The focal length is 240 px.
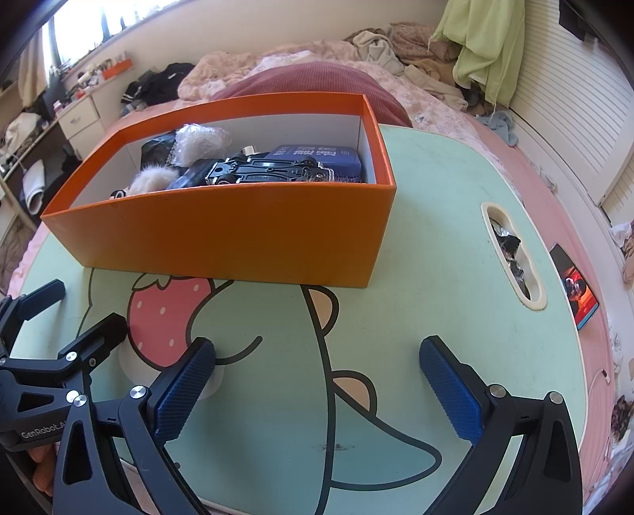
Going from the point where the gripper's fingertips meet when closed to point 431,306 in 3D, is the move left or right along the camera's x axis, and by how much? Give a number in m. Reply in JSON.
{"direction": "right", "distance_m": 0.066}

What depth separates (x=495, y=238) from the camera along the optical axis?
0.17 meters

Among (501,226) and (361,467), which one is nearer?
(361,467)

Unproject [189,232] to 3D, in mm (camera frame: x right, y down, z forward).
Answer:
(-62, -17, 104)

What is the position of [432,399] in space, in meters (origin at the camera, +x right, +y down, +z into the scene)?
(0.059, 0.069, 0.105)

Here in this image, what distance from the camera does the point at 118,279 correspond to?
13.7 cm

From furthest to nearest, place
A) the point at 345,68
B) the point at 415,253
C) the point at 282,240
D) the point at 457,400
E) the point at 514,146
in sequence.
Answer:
the point at 514,146, the point at 345,68, the point at 415,253, the point at 282,240, the point at 457,400

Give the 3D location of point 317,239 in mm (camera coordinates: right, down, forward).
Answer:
(-1, -12, 106)

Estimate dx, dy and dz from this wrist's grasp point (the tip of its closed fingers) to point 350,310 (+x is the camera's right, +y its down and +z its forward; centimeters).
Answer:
(1.6, -1.3, 0.4)

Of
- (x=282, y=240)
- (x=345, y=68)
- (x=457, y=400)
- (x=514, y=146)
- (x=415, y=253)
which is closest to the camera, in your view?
(x=457, y=400)

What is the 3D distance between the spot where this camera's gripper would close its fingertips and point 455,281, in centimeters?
9.5

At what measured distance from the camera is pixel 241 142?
184 mm

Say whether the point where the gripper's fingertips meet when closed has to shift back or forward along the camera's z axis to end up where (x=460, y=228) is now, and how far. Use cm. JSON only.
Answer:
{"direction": "forward", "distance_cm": 4.2}

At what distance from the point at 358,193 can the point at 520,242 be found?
7.43 inches

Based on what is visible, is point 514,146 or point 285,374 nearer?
point 285,374

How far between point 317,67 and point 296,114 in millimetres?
228

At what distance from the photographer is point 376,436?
0.10 meters

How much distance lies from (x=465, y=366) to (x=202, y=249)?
0.437 ft

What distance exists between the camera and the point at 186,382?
0.08 metres

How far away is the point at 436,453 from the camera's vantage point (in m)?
0.09

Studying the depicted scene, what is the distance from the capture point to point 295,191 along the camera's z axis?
0.276 ft

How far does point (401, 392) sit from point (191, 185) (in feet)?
0.55

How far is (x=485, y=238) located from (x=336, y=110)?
0.16 m

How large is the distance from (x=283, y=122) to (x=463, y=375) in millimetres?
202

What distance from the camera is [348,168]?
14.3 cm

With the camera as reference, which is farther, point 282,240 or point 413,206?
point 413,206

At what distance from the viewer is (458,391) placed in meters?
0.07
